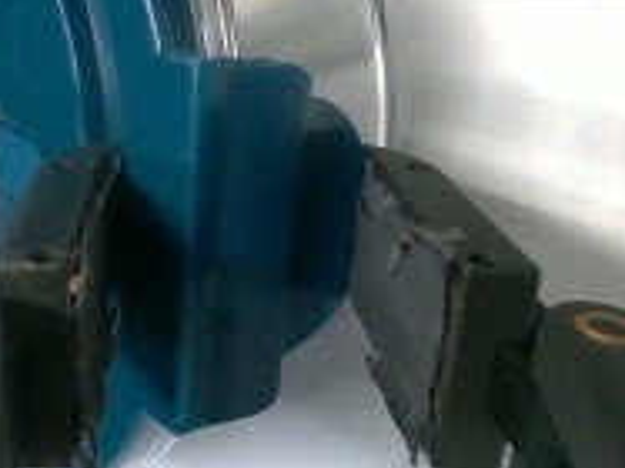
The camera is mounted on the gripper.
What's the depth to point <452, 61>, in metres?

Looks like 0.181 m.

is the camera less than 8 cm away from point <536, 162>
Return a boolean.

false

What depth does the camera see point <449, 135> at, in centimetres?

17.1 cm, roughly.

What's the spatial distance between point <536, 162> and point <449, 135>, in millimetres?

Best guess: 21 mm.

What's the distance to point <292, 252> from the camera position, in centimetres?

I'd estimate 9.7 cm.

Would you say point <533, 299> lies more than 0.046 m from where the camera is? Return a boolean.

true

